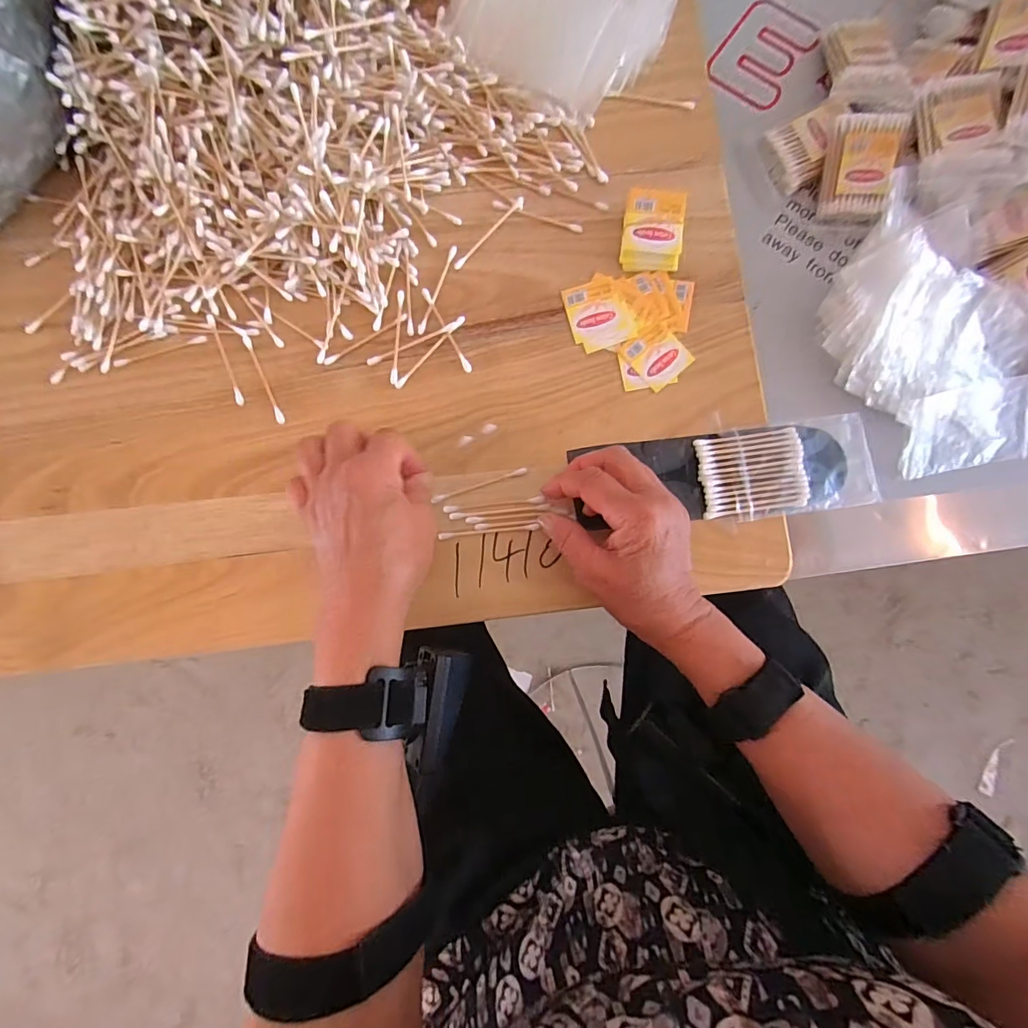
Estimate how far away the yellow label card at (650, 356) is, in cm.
35.3
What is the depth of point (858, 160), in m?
0.385
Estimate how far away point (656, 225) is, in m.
0.345
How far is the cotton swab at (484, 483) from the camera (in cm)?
34.5
